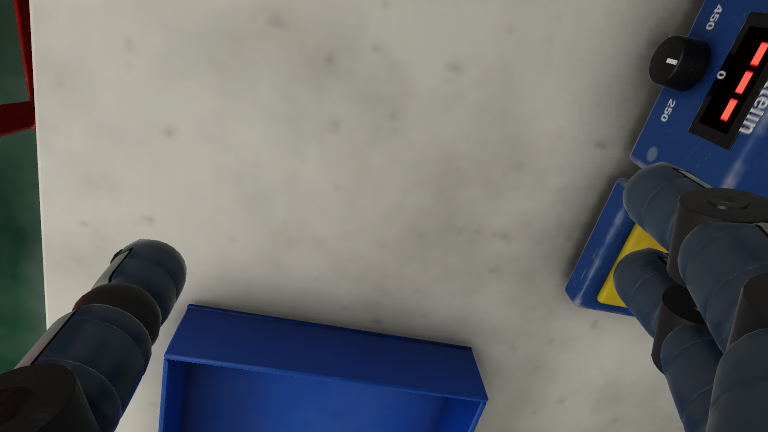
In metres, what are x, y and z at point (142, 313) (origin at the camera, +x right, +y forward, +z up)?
(-0.052, 0.107, -0.021)

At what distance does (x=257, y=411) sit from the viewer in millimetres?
372

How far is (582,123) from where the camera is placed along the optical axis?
0.292 meters

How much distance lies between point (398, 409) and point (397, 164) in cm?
19.8

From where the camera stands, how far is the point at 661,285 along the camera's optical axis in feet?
0.371

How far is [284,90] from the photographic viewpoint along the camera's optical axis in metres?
0.273

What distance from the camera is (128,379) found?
93 mm

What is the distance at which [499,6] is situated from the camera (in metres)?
0.261

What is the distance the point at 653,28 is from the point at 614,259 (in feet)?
0.432

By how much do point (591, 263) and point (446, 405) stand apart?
158 mm

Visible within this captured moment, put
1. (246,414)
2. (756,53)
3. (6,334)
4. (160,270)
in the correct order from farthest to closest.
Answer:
(6,334)
(246,414)
(756,53)
(160,270)

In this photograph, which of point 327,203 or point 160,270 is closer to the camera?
point 160,270

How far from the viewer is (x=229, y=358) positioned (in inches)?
11.62

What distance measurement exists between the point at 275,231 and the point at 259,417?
0.158m

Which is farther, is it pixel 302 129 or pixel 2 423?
pixel 302 129

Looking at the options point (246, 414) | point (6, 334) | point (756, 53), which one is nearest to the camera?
point (756, 53)

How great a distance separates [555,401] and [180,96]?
0.347 metres

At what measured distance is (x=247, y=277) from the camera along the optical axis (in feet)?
1.065

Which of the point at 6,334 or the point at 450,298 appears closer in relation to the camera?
the point at 450,298

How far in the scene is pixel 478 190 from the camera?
0.307 metres

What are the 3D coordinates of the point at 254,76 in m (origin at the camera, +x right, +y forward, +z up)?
(-0.070, 0.268, 0.075)

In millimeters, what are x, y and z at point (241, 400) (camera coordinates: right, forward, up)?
(-105, 366, -136)

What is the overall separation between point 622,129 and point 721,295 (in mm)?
246
